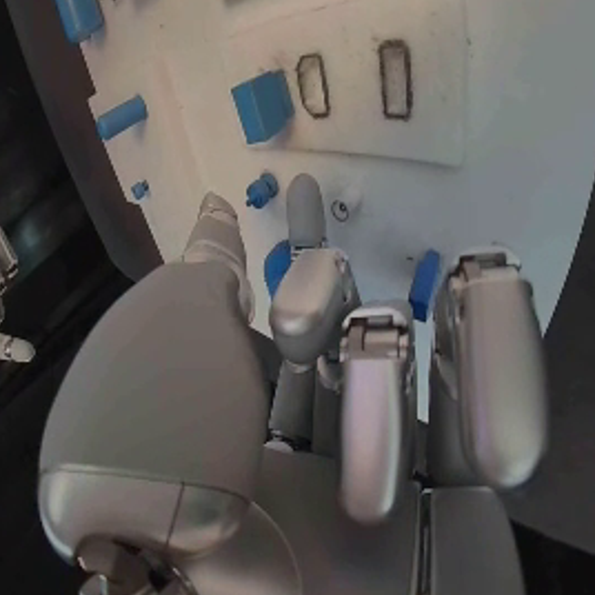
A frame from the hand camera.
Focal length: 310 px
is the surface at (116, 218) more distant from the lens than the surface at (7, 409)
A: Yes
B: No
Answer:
B: No
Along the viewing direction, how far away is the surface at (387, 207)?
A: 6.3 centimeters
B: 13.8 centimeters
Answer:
B: 13.8 centimeters
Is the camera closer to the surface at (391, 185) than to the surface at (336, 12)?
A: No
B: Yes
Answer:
A: No
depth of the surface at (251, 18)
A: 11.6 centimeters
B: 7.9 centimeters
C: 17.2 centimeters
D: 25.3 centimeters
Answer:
A: 11.6 centimeters
